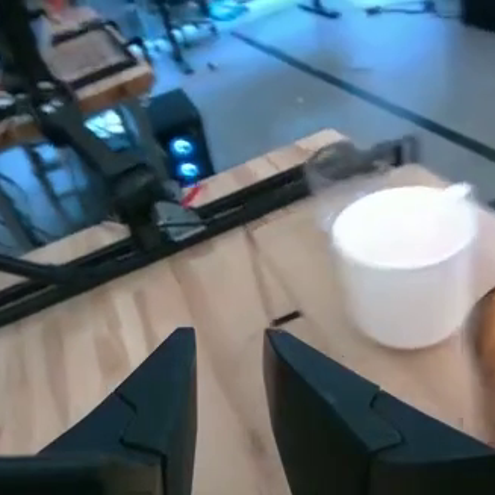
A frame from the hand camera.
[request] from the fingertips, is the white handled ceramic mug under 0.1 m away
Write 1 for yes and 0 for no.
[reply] 0
